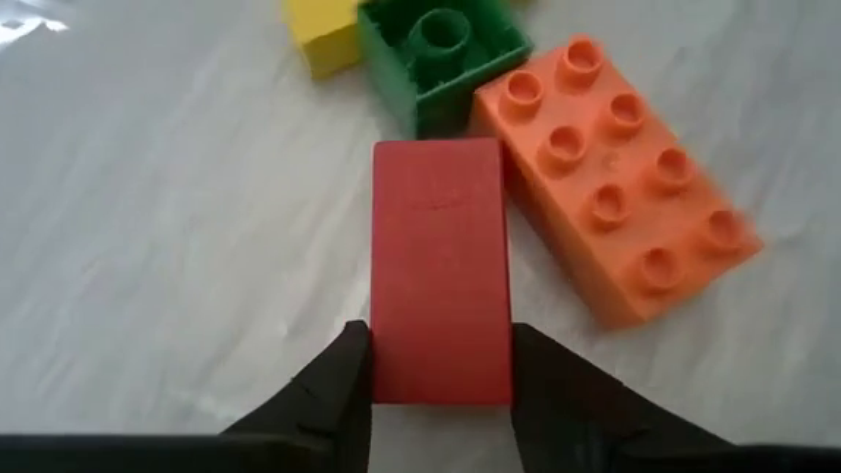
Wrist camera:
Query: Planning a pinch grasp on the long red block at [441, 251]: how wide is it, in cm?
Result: 2.9 cm.
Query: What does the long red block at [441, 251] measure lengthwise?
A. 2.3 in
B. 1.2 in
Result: A. 2.3 in
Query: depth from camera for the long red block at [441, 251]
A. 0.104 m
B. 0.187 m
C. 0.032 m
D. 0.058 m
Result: A. 0.104 m
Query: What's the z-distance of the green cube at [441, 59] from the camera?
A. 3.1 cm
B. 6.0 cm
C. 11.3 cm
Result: C. 11.3 cm
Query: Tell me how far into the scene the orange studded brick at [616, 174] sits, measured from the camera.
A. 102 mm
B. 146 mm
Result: A. 102 mm
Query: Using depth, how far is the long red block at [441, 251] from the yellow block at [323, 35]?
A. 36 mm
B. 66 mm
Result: B. 66 mm
